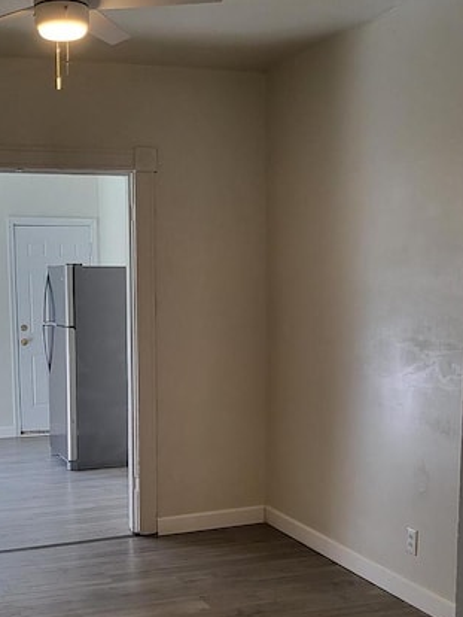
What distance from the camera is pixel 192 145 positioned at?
15.5ft

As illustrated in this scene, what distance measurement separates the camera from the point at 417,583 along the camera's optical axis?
3668mm

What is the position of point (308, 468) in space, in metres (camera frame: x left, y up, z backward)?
(-0.42, -0.88, -4.55)

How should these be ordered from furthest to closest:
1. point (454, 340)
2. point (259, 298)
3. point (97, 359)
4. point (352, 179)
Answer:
point (97, 359)
point (259, 298)
point (352, 179)
point (454, 340)

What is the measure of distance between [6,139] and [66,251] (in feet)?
11.6

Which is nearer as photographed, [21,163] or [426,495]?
[426,495]

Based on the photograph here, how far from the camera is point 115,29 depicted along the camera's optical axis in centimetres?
319

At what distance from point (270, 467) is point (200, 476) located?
17.2 inches

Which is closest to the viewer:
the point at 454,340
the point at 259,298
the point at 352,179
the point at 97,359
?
the point at 454,340

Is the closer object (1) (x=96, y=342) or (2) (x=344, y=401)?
(2) (x=344, y=401)

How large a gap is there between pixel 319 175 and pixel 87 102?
128cm

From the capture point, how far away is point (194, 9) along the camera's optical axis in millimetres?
3681

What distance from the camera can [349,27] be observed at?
4.10 meters

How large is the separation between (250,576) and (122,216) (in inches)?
170

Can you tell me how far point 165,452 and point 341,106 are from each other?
6.74 feet

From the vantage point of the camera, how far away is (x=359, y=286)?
4.11 meters

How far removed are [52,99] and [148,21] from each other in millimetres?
852

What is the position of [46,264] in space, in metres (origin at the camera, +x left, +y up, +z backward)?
(1.74, 0.41, -7.73)

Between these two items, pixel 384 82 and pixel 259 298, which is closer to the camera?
pixel 384 82

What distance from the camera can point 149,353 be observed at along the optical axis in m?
4.62

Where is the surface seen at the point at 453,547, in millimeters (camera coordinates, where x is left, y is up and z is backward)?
(-909, -988, -3440)

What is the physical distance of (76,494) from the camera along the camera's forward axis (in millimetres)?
5549

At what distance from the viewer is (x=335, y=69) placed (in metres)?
4.27
